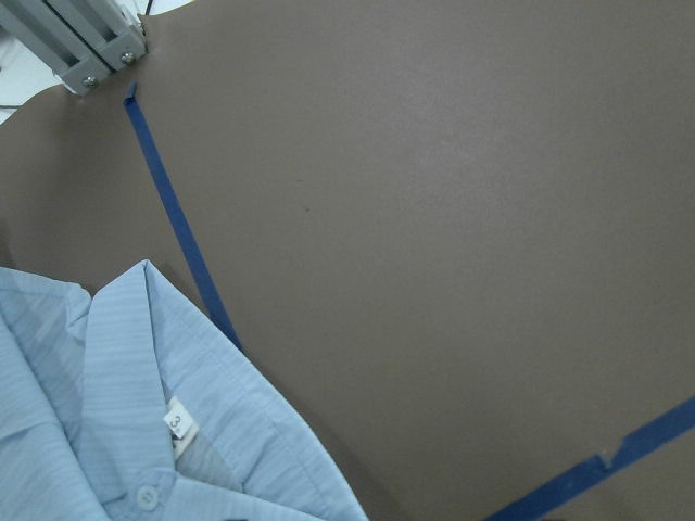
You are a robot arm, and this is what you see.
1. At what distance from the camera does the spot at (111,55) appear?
Estimated at 0.360 metres.
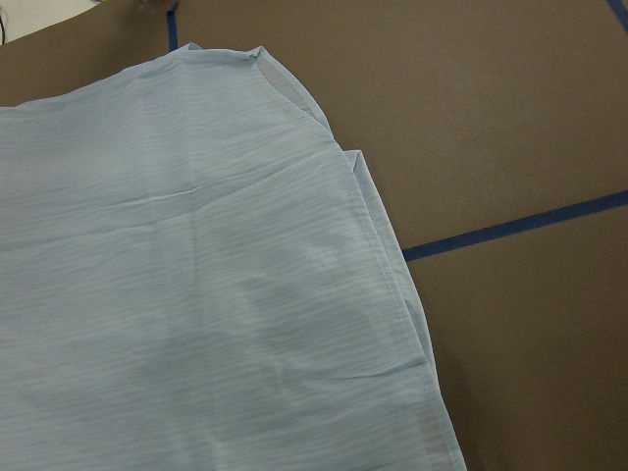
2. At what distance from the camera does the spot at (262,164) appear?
Estimated at 0.401 metres.
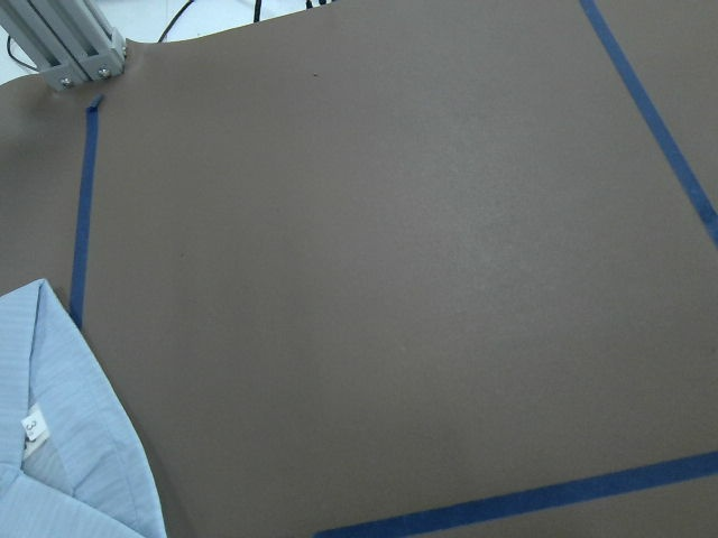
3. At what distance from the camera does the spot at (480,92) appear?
Estimated at 0.373 metres.
